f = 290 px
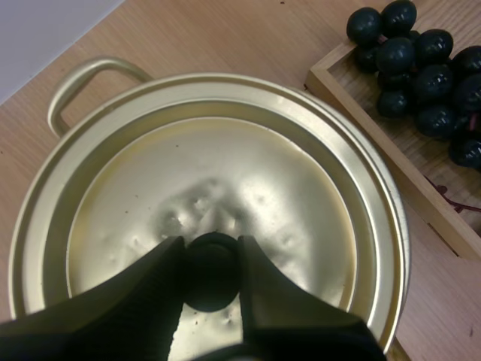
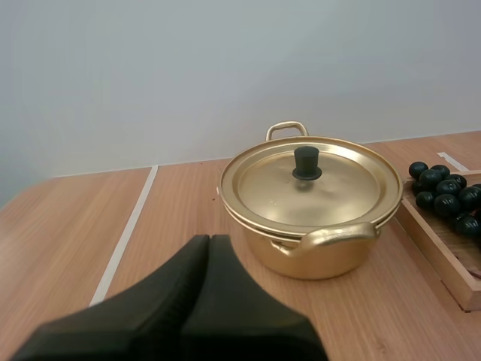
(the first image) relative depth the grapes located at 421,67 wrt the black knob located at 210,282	5.5 centimeters
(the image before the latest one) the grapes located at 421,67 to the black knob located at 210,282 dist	16.6 centimeters
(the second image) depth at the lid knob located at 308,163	26.9 centimeters
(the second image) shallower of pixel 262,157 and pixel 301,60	pixel 262,157
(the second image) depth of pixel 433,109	46.9 centimeters
